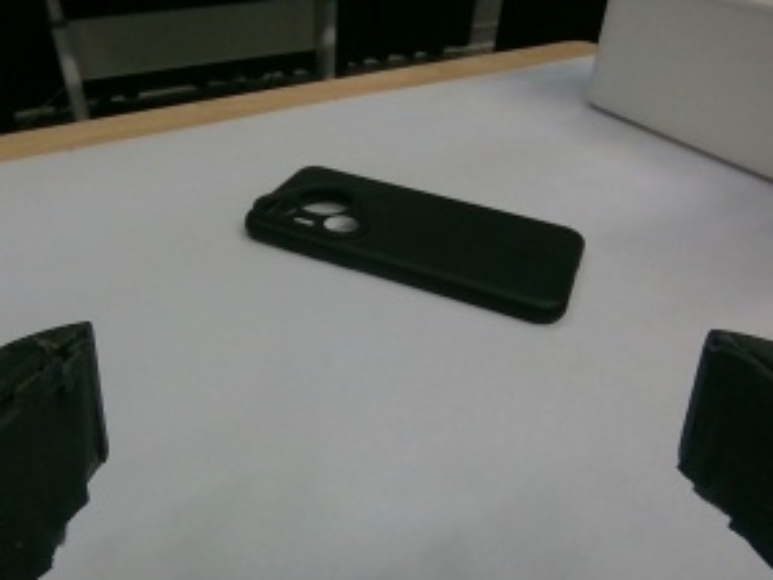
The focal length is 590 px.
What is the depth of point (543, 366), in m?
0.24
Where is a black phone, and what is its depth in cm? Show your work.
Pixel: (417, 240)
Opposite edges: (264, 193), (573, 281)
Size in pixels = sqrt((573 - 264)^2 + (281 - 193)^2) = 321 px
Physical size: about 16.3 cm
Distance = focal length * physical size / size in pixels = 590 * 16.3 / 321 = 30.0 cm
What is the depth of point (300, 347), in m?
0.25
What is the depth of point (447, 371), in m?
0.24
